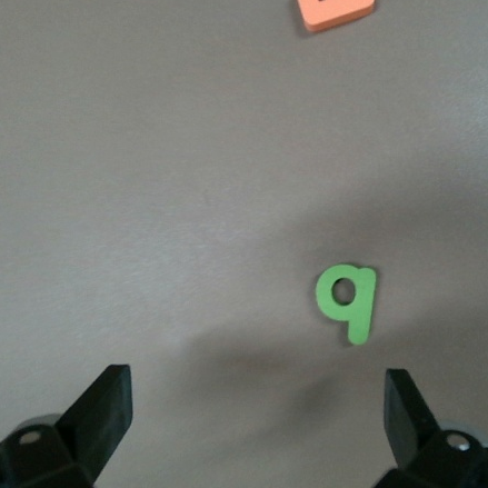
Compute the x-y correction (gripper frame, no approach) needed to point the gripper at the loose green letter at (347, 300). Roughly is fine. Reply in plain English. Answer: The in-plane displacement from the gripper axis to the loose green letter at (347, 300) amounts to 0.04 meters right and 0.03 meters up.
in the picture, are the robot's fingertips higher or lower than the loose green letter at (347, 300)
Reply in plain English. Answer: The robot's fingertips are lower in the picture.
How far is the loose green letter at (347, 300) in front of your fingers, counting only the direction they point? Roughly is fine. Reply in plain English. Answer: The approach depth from the fingertips to the loose green letter at (347, 300) is about 0.03 meters.
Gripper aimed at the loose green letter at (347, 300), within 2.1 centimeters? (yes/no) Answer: No.
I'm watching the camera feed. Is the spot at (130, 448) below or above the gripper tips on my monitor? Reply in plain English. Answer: In the frame, the spot at (130, 448) is below the gripper tips.
